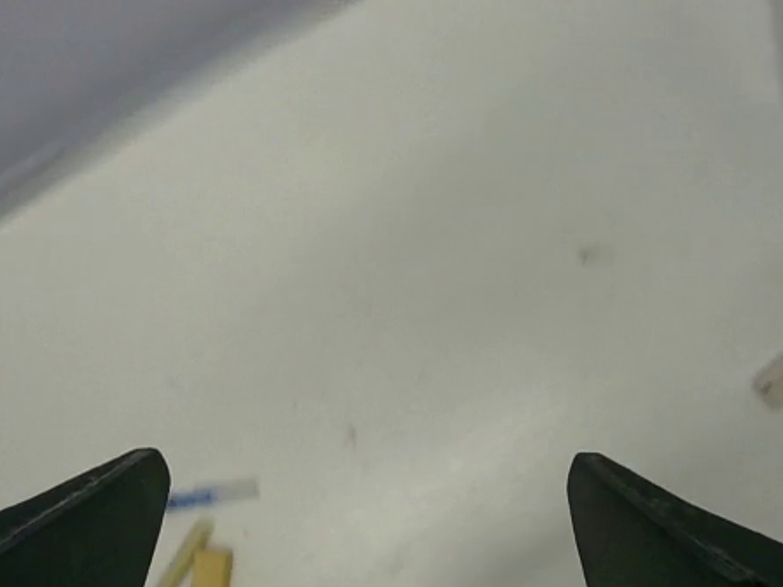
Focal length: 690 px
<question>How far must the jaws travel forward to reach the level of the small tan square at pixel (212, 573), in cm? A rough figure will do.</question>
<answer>10</answer>
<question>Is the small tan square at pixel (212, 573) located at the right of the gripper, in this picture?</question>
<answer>No.</answer>
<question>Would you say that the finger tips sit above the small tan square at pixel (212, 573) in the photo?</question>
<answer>Yes.</answer>
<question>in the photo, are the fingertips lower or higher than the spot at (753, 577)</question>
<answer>Higher.</answer>
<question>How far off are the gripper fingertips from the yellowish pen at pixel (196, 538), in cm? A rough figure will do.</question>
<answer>33</answer>
